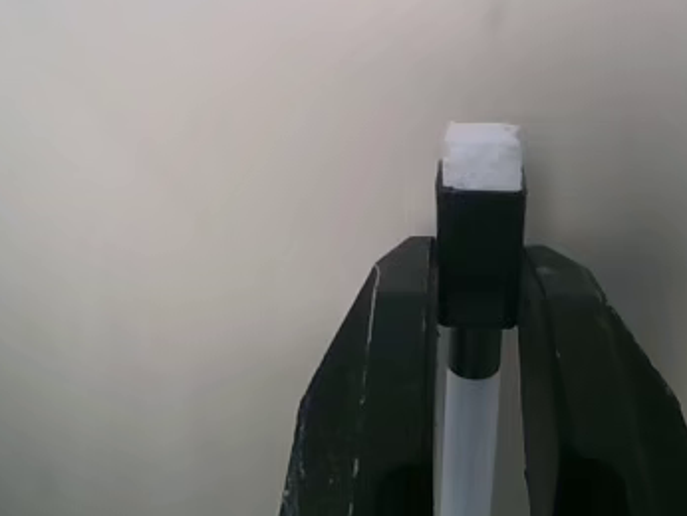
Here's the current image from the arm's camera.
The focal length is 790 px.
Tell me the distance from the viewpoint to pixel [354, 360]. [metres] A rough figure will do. 0.10 m.
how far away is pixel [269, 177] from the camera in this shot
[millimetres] 133 mm.
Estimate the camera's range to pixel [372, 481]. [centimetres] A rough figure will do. 8 cm.
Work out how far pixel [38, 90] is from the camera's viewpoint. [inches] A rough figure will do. 5 in.
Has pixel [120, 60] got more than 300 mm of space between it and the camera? No.
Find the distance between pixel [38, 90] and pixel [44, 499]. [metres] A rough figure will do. 0.08 m.
